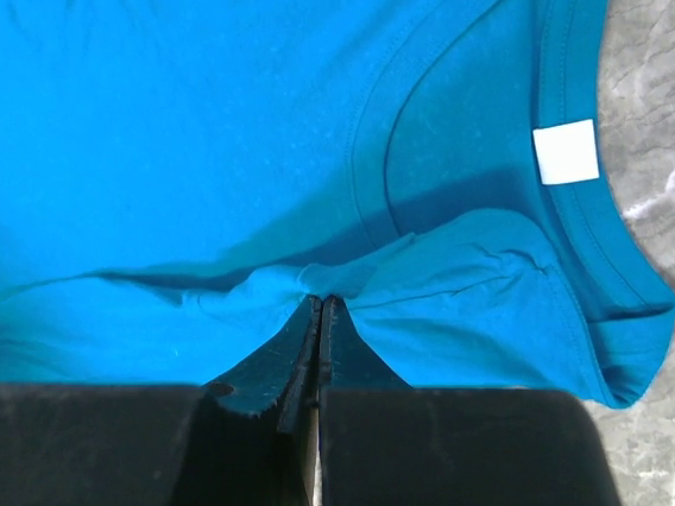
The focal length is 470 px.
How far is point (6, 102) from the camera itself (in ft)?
1.125

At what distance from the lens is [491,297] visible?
0.240 meters

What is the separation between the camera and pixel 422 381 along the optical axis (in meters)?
0.279

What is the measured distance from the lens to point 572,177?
206 millimetres

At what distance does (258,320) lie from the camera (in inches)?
12.35

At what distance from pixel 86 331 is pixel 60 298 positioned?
3.6 centimetres

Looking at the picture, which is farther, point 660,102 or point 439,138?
point 439,138

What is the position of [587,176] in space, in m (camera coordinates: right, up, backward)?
(0.110, 0.034, -0.203)

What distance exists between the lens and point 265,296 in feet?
0.954

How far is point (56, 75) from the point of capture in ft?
1.026

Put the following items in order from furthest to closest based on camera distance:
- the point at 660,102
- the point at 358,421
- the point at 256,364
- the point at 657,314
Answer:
the point at 657,314 > the point at 660,102 > the point at 256,364 > the point at 358,421

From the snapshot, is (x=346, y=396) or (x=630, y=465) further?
(x=630, y=465)

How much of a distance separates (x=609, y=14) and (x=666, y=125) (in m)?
0.051

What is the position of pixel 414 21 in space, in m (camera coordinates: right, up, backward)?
(0.035, 0.106, -0.211)

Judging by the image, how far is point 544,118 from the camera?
203mm

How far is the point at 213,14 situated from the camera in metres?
0.250

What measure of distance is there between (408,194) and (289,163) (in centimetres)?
7.1

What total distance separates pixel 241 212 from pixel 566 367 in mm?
204

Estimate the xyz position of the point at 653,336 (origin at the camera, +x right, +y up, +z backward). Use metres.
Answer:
(0.146, -0.039, -0.213)

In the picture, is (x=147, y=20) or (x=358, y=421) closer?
(x=358, y=421)

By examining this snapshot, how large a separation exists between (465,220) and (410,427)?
0.209 meters

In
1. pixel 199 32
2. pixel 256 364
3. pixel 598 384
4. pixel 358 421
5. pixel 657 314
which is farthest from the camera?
pixel 199 32

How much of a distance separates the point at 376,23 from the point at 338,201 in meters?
0.093
